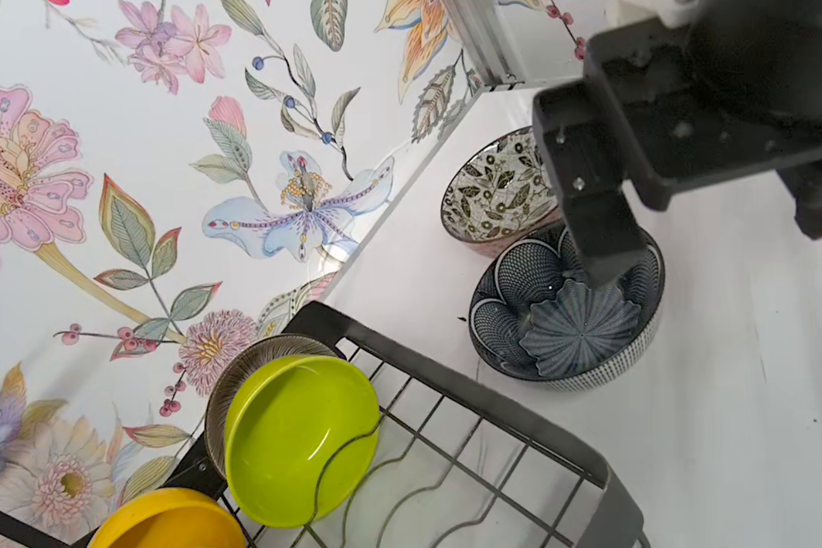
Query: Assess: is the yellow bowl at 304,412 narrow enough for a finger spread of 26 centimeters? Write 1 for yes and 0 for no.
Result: 1
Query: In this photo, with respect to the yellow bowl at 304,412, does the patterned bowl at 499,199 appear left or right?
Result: Right
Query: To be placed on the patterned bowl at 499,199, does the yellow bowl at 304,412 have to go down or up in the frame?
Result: Up
